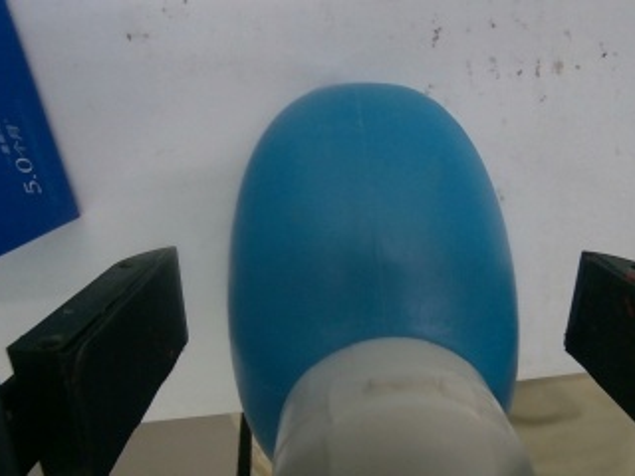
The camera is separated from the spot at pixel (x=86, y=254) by 236 millimetres.
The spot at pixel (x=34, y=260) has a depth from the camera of 237 millimetres.
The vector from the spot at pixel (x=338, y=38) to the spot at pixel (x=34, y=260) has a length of 197 millimetres.
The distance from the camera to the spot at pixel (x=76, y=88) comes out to 207 millimetres.
